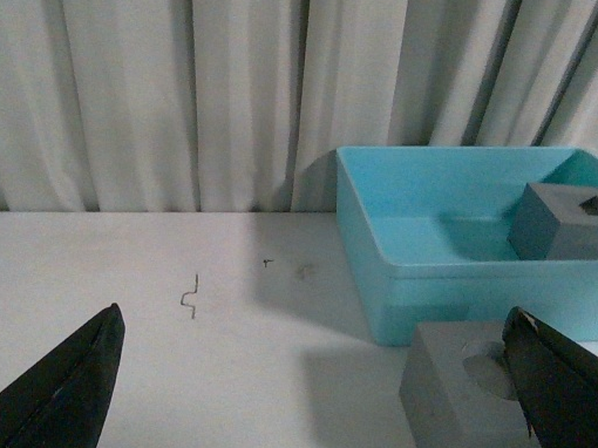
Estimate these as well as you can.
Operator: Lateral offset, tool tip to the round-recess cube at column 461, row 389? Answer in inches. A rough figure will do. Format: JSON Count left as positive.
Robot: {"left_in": -5}
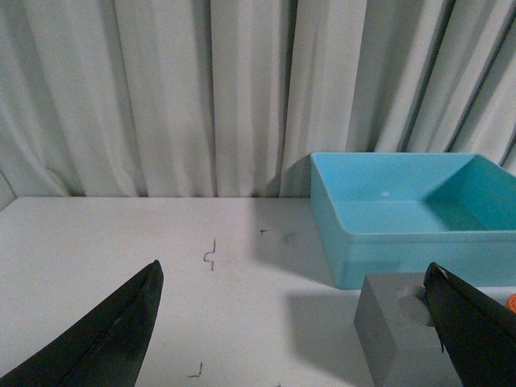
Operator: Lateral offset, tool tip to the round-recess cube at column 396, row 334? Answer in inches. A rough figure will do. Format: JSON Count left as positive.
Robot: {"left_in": -4}
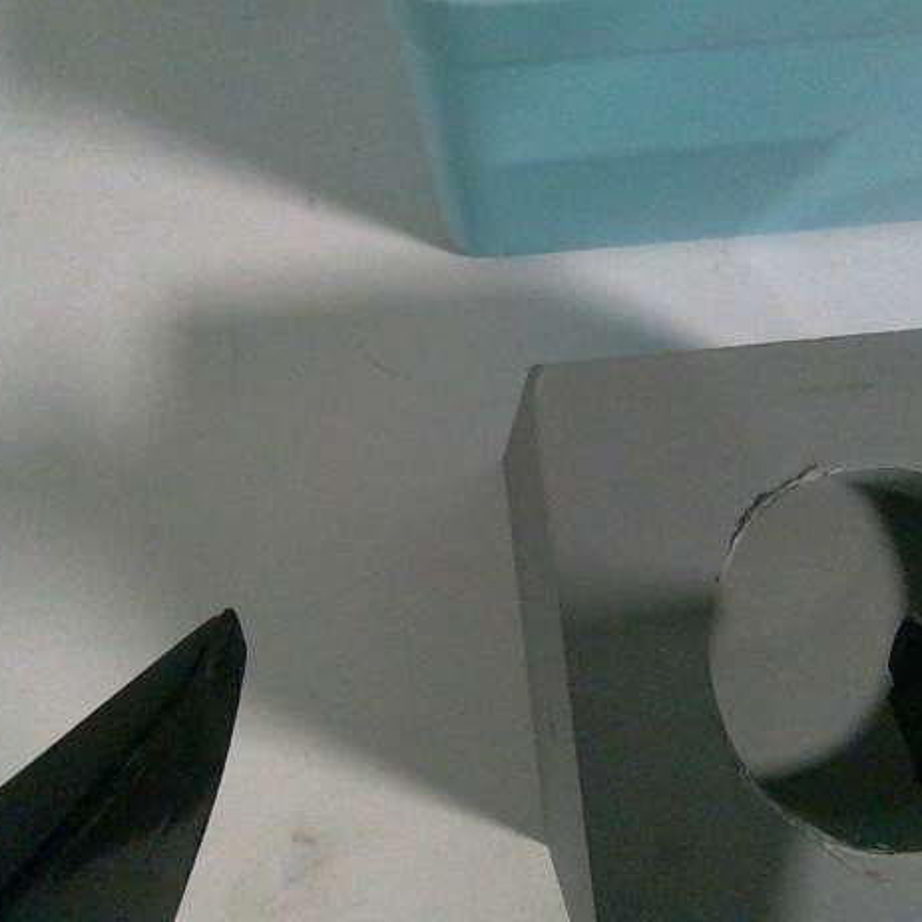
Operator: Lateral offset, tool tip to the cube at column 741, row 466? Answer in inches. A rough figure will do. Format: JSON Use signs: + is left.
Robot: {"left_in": -1}
